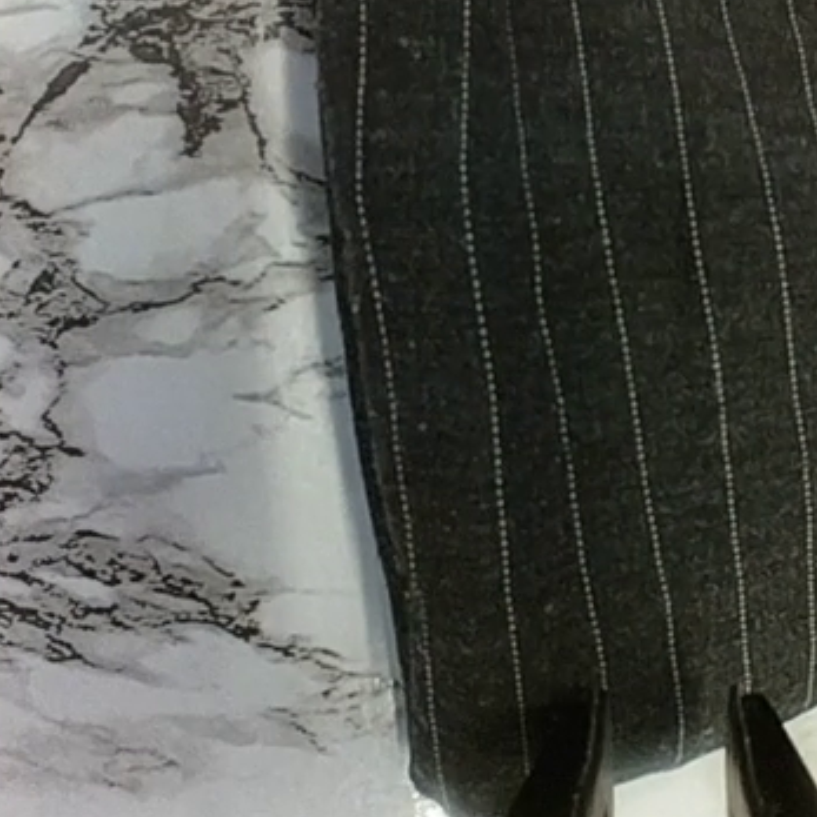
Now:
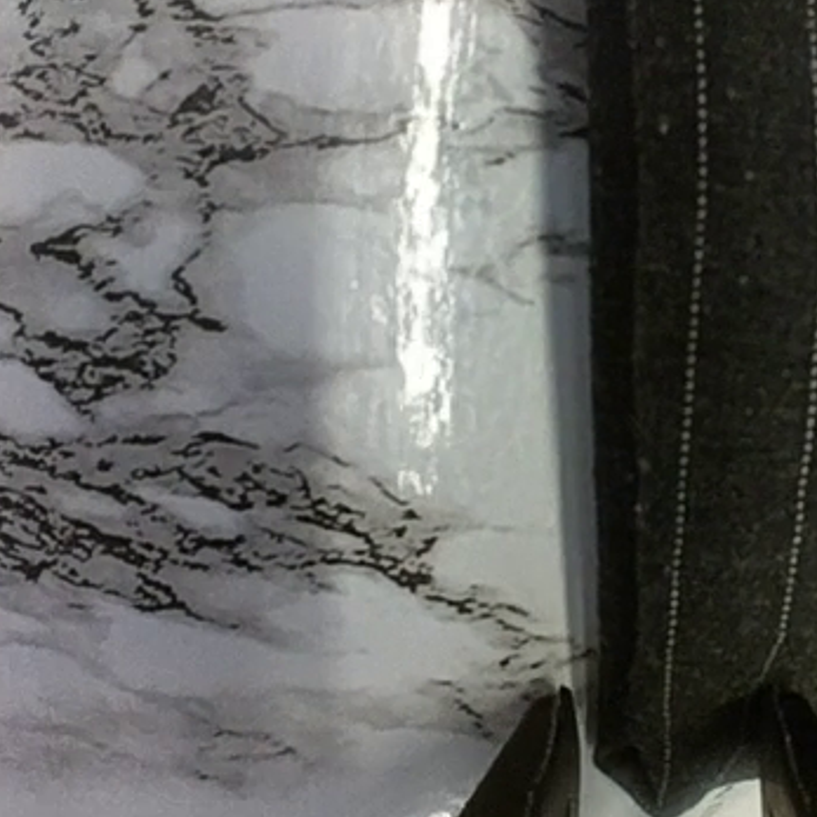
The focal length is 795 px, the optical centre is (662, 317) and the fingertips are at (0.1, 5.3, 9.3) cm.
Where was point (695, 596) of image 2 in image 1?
[439, 673]
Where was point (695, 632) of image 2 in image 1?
[445, 702]
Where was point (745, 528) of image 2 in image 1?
[464, 622]
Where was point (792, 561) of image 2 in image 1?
[512, 645]
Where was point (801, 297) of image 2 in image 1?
[475, 435]
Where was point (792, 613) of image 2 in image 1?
[524, 687]
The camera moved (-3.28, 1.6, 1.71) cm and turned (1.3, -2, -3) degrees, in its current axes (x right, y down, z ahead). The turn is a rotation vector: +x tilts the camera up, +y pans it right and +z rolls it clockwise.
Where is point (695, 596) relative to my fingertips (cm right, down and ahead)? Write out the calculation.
Match in image 1: (439, 673)
Lens distortion: too large to triangulate
Depth by eye ≈ 8.7 cm
Right of the camera = (x - centre x) * depth / focal length = (695 - 662) * 8.7 / 795 = 0.4 cm
Down from the camera = (y - centre y) * depth / focal length = (596 - 317) * 8.7 / 795 = 3.1 cm
Offset = (right, down, depth) - fingertips = (0.4, 3.1, 8.7) - (0.1, 5.3, 9.3) = (0.3, -2.2, -0.6) cm
Would closing now pinch that exact spot? no
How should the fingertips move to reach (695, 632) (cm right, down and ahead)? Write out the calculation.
Match in image 1: (445, 702)
Lens distortion: too large to triangulate
Depth by eye ≈ 8.8 cm
Right of the camera ≈ 0.4 cm
Down from the camera ≈ 3.7 cm
Offset = (right, down, depth) - fingertips = (0.4, 3.7, 8.8) - (0.1, 5.3, 9.3) = (0.3, -1.6, -0.5) cm
Would closing now pinch that exact spot? maybe
